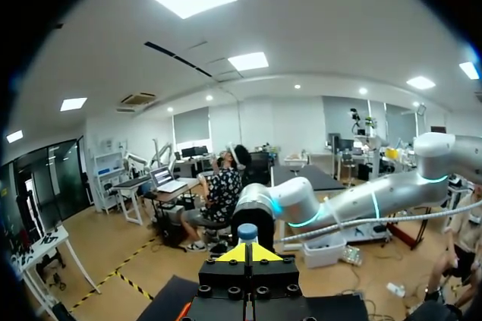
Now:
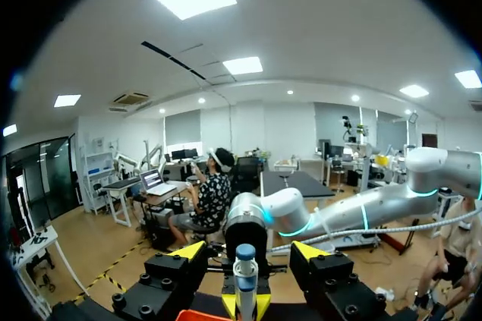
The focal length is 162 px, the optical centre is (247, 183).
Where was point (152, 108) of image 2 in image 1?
[160, 108]
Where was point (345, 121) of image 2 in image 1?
[353, 113]
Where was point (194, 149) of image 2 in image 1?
[204, 147]
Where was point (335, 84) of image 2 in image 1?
[341, 77]
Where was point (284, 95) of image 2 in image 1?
[291, 90]
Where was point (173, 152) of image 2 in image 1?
[183, 150]
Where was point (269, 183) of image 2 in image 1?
[279, 177]
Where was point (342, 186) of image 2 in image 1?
[353, 180]
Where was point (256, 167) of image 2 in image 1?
[267, 162]
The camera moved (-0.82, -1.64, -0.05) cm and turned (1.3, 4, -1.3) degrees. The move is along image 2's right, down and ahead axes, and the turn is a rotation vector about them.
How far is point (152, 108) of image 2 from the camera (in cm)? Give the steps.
In image 1: (160, 108)
Lens distortion: too large to triangulate
Depth by eye: about 365.1 cm
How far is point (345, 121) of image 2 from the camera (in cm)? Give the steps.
In image 1: (353, 113)
Lens distortion: too large to triangulate
Depth by eye: about 153.2 cm
